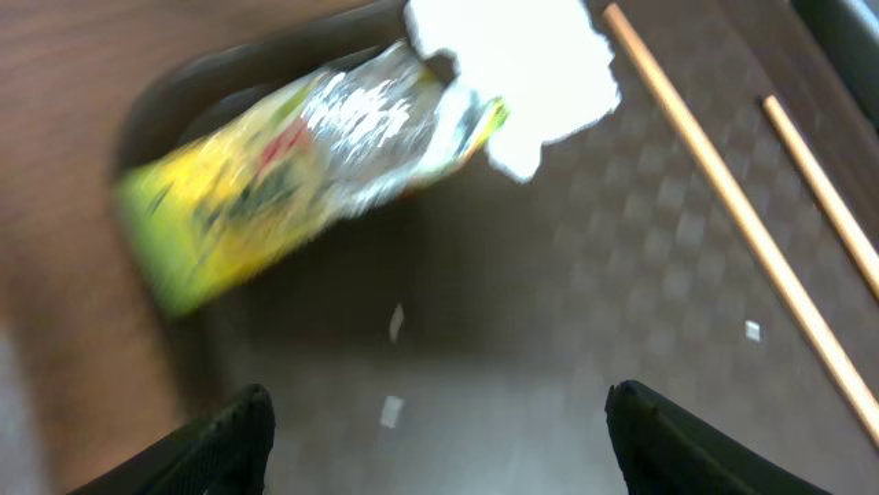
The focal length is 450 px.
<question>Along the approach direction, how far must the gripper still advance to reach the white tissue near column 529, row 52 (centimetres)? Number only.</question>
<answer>13.8</answer>
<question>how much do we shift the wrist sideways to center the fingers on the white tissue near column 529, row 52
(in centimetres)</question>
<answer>3.8 to the right</answer>
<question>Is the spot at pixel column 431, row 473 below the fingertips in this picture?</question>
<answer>yes</answer>
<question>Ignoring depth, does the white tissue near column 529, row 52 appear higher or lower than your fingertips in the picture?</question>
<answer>higher</answer>
